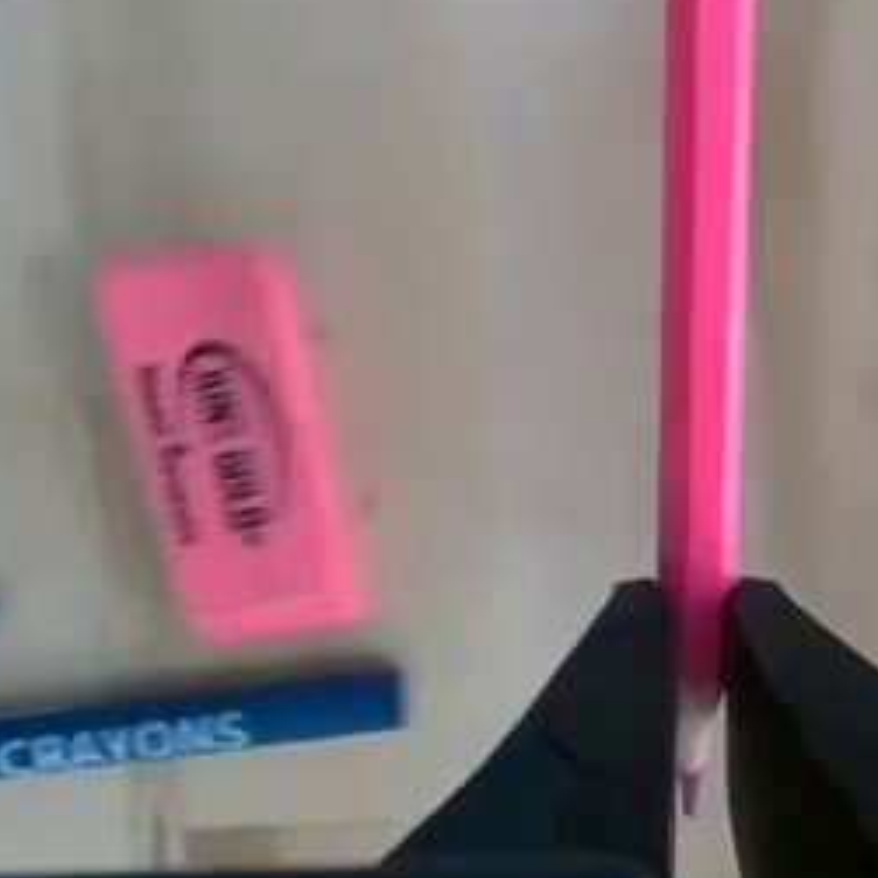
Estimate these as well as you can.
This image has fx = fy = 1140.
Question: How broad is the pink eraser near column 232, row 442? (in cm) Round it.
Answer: About 2 cm

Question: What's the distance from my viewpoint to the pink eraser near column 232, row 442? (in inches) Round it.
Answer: About 5 in

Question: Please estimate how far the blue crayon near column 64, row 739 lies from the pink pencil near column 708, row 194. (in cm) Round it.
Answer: About 11 cm

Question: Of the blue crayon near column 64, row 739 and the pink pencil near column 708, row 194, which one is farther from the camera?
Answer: The blue crayon

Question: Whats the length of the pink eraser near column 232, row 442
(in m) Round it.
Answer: About 0.05 m

